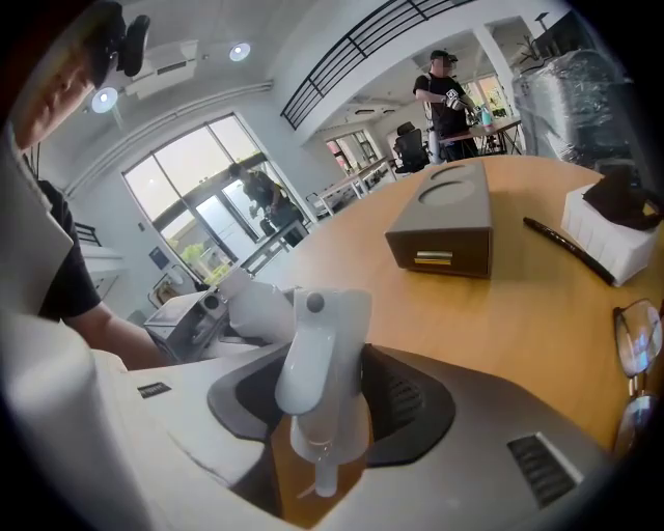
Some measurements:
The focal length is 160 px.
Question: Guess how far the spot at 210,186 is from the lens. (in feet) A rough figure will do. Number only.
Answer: 12

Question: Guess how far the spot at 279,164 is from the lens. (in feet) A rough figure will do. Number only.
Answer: 14

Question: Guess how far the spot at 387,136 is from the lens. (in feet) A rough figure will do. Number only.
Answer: 21

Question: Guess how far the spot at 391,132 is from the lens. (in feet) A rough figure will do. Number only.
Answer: 20

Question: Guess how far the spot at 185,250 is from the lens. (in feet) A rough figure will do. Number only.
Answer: 11

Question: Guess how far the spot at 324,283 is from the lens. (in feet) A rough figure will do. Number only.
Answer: 1

